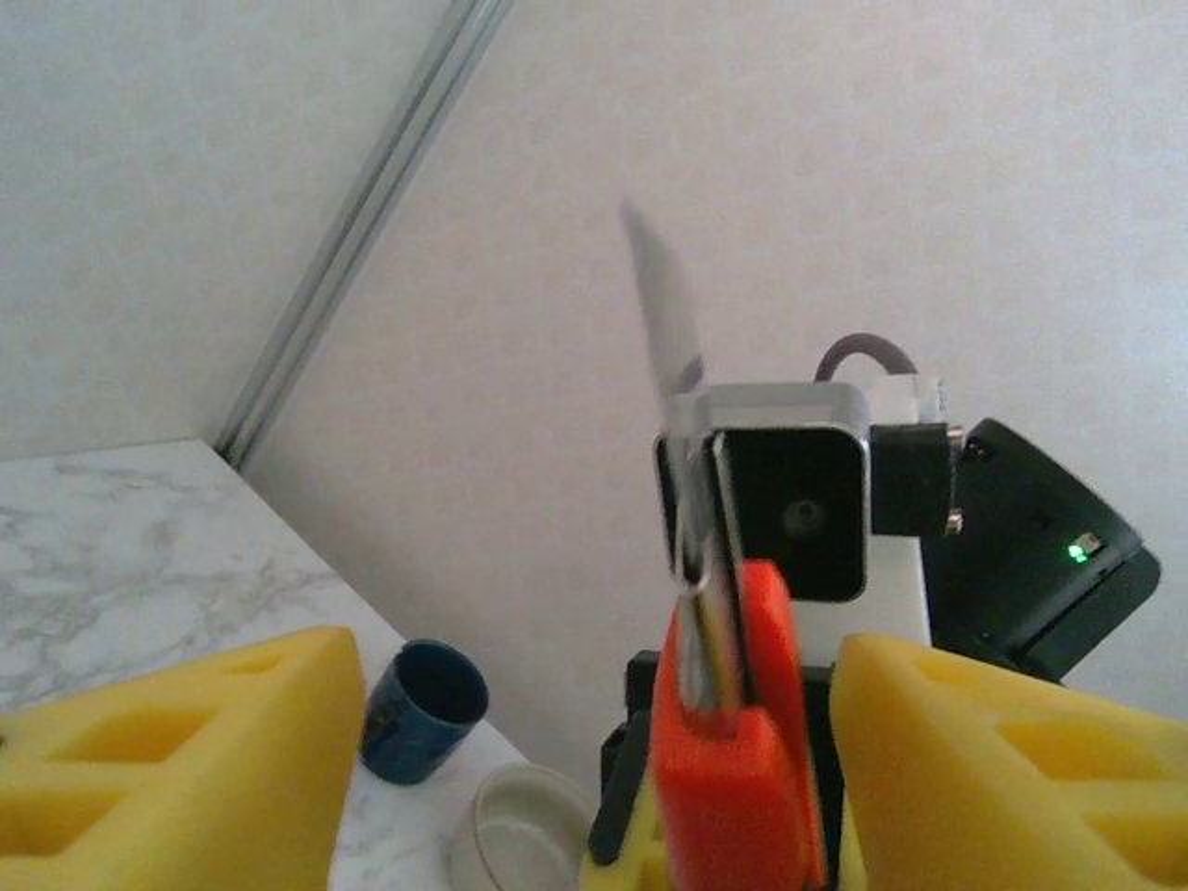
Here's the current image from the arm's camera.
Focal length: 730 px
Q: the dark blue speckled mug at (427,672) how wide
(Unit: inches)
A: 3 in
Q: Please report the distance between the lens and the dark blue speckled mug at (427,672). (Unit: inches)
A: 25 in
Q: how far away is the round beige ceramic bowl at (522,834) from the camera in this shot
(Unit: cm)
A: 62 cm
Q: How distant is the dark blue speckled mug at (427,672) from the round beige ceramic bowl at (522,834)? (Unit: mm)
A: 159 mm
